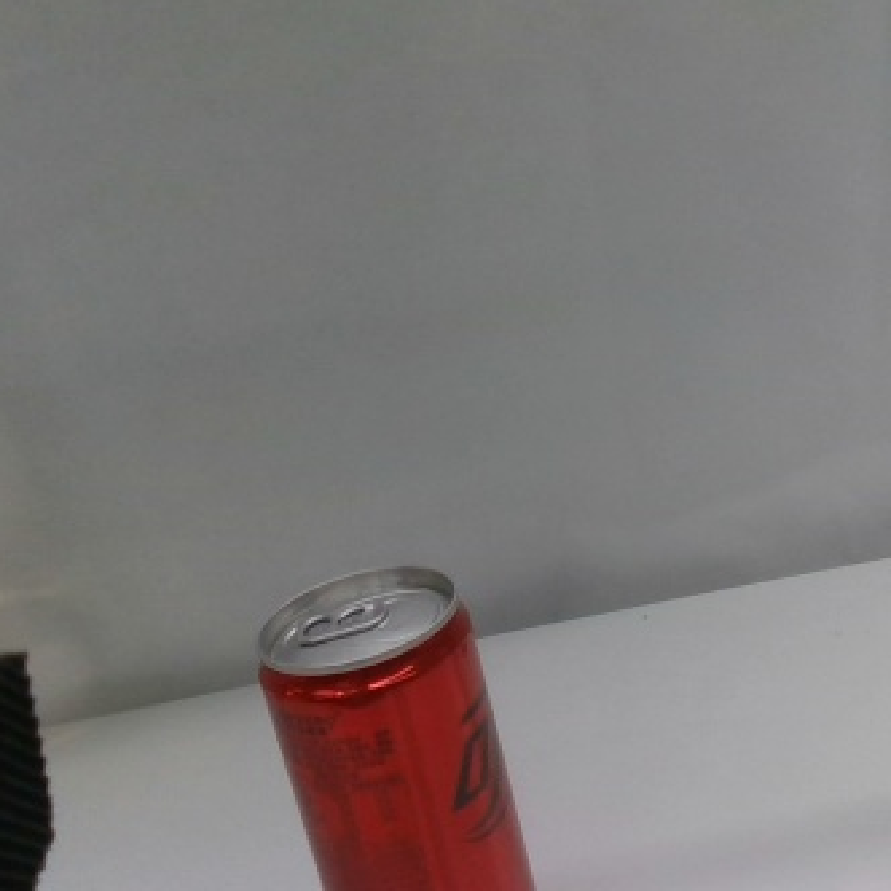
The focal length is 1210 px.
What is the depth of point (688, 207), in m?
0.581
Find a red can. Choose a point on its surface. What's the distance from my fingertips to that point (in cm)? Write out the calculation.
Where the fingertips would meet: pixel (563, 741), depth ≈ 11.9 cm
Red can: pixel (371, 658), depth ≈ 29.6 cm
Forward = object depth - fingertip depth = 29.6 - 11.9 = 17.7 cm
Right of the fingertips ≈ -3.6 cm
Down from the fingertips ≈ 2.8 cm
Distance = √(forward² + right² + down²) = √(17.7² + (-3.6)² + 2.8²) = 18.3 cm
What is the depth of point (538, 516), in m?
0.626
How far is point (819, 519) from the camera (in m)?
0.638
